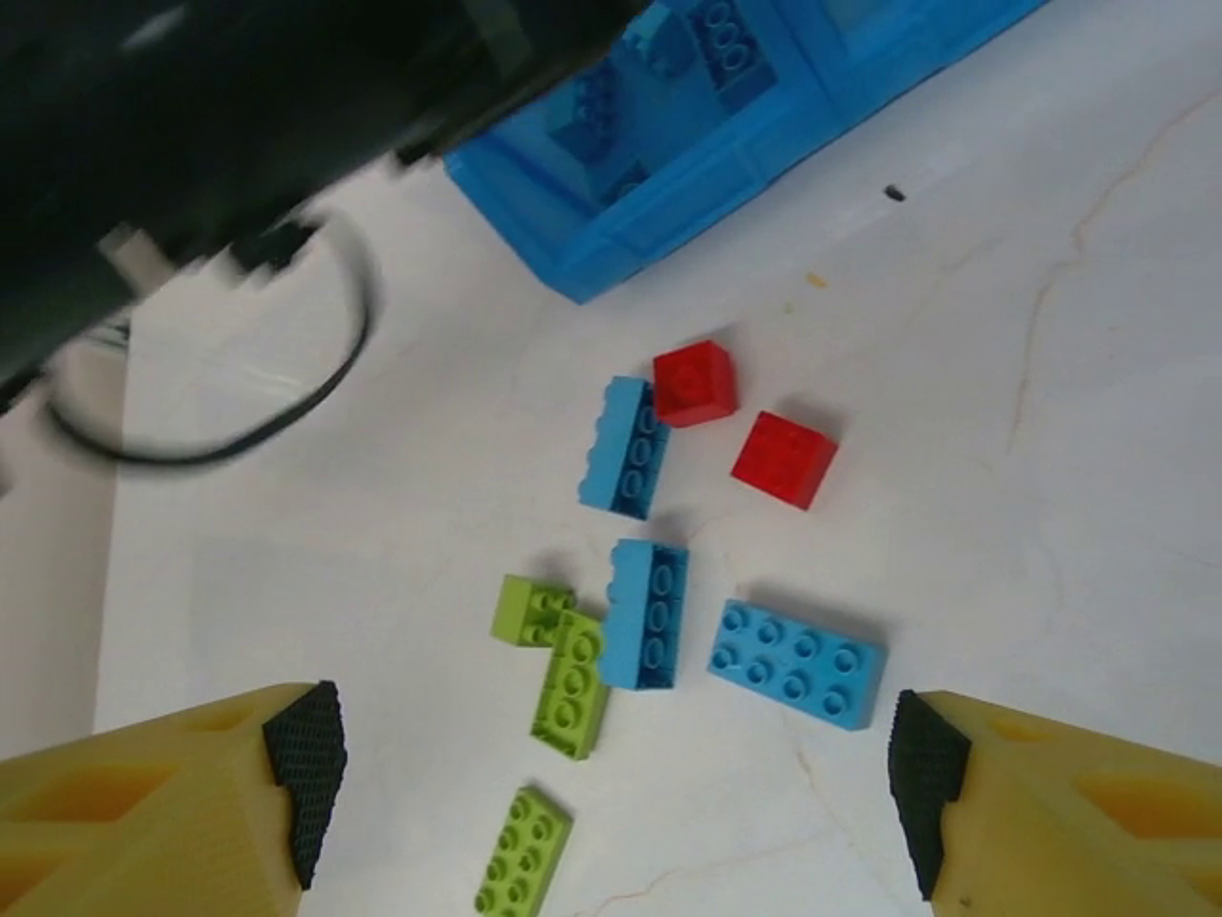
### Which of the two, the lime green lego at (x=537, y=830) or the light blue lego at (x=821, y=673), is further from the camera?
The lime green lego

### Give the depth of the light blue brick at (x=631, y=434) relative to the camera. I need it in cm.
35cm

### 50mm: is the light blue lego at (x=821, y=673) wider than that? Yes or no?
No

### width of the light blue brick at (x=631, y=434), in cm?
3cm

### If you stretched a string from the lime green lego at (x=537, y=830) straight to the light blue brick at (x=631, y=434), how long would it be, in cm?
19cm

